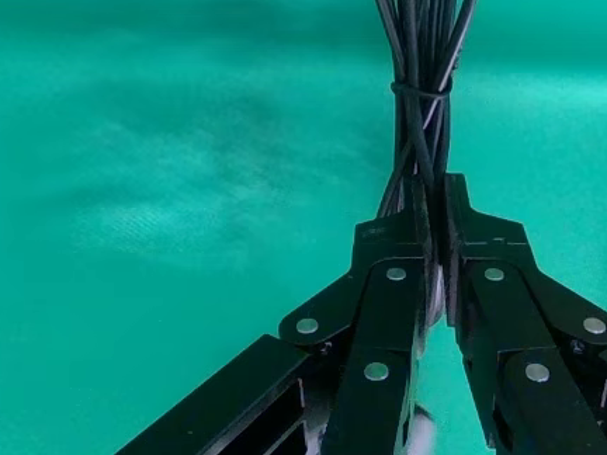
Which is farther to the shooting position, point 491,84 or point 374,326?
point 491,84

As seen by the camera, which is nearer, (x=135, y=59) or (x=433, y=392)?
(x=135, y=59)

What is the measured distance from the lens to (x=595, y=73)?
0.229 metres

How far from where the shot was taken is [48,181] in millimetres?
209

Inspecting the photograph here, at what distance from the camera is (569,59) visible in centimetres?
22.5

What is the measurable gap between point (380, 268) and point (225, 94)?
112 mm

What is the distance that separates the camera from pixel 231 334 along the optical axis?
0.235m

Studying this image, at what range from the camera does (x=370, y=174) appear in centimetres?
22.6

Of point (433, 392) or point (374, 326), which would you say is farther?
point (433, 392)

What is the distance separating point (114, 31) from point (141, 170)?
0.045 m

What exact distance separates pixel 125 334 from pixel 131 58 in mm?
95

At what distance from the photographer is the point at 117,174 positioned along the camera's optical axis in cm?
21.2

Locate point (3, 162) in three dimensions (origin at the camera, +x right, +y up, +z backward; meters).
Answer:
(-0.092, 0.021, -0.205)

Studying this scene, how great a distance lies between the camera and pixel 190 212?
8.63 inches

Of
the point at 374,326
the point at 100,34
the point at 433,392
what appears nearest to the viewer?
the point at 374,326

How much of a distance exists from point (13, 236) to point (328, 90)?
0.369ft

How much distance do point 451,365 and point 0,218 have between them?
0.566 ft

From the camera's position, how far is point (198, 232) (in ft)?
0.727

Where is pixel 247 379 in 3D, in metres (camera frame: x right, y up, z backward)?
(-0.008, -0.022, -0.093)

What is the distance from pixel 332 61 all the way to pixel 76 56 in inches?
3.18

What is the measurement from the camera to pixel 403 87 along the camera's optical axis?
136 millimetres

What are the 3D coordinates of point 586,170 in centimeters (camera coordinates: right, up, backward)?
(11.8, 2.3, -24.0)

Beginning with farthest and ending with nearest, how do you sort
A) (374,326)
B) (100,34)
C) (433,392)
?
(433,392) → (100,34) → (374,326)
